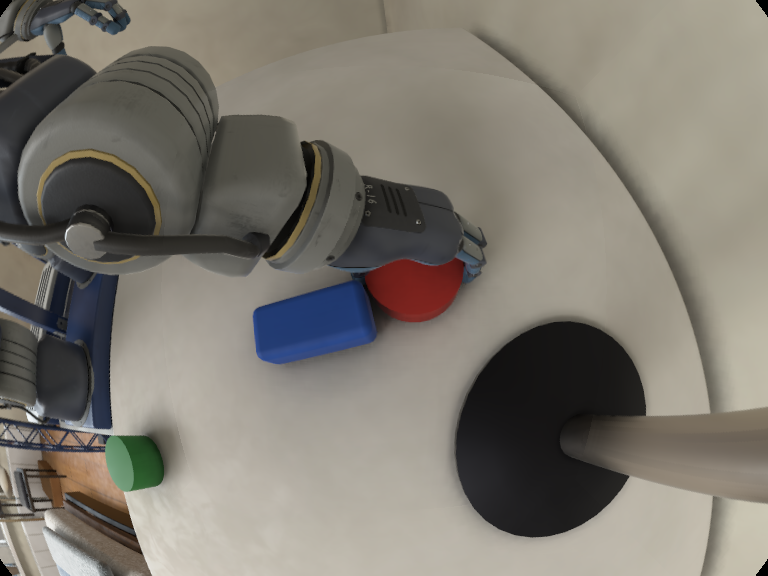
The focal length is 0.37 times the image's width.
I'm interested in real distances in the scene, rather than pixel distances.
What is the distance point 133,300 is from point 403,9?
1495 mm

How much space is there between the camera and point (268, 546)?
176 millimetres

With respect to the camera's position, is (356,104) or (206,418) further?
(356,104)

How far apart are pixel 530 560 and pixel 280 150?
35.2 centimetres

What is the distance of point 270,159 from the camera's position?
3.45 inches

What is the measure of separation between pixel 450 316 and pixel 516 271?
0.080 m

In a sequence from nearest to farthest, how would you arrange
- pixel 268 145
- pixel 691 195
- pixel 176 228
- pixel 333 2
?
pixel 176 228 → pixel 268 145 → pixel 691 195 → pixel 333 2

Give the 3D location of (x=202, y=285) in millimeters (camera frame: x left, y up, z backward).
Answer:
(212, 3, -285)

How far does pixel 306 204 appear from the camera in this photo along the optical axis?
0.101 meters

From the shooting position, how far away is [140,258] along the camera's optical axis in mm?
74

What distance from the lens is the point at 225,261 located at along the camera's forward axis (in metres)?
0.099

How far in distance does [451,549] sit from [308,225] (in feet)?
0.890

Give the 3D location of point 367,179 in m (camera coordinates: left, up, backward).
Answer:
(0.009, 0.057, -0.142)

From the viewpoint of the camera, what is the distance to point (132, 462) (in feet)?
0.556

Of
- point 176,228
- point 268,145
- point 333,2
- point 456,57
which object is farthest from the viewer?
point 333,2

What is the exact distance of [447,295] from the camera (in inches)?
8.74

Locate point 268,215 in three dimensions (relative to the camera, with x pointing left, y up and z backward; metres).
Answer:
(0.039, 0.024, -0.088)

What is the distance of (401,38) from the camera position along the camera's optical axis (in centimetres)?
47.4

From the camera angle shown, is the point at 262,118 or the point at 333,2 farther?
the point at 333,2

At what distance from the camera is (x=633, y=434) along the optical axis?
9.3cm

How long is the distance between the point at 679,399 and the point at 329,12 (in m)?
2.040

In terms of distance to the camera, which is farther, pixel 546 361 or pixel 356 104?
pixel 356 104

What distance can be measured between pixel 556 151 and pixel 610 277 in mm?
185
